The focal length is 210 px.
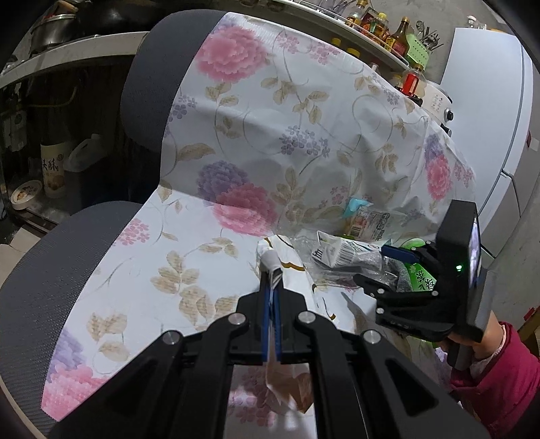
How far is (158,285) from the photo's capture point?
0.612 feet

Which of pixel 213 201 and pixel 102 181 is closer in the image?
pixel 213 201

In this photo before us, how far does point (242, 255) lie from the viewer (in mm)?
274

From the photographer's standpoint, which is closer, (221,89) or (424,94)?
(221,89)

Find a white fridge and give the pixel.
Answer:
(489, 101)

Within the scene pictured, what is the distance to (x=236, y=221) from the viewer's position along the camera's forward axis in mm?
333

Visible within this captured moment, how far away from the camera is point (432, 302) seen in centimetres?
14.6

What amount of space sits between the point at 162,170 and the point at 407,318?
1.259 ft

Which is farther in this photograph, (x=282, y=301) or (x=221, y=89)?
(x=221, y=89)

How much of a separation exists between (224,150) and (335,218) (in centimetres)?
22.7

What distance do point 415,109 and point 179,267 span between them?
0.511 m

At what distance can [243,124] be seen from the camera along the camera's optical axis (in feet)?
0.862

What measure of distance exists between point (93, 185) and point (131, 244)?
2.005 feet

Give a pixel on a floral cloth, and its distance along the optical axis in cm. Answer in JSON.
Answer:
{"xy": [287, 134], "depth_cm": 27.3}

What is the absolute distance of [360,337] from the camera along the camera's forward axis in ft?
0.212

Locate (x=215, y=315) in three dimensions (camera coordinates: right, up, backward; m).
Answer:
(-0.053, -0.086, -0.185)

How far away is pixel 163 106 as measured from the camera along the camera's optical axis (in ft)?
0.774

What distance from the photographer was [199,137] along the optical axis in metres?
0.267

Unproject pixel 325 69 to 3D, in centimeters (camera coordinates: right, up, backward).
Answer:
(8.7, 24.8, -24.7)
